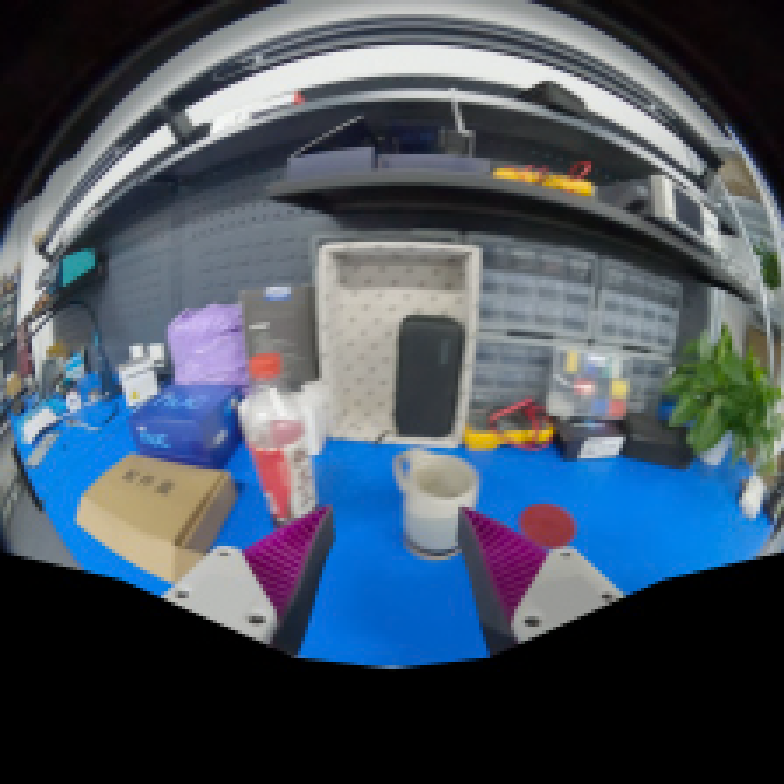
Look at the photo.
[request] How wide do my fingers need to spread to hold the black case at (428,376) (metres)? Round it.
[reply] 0.10 m
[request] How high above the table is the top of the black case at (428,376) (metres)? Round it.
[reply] 0.22 m
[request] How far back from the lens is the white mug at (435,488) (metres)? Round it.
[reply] 0.35 m
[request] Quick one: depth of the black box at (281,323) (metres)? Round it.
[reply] 0.53 m
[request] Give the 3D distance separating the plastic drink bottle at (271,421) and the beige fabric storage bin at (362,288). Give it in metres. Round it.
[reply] 0.34 m
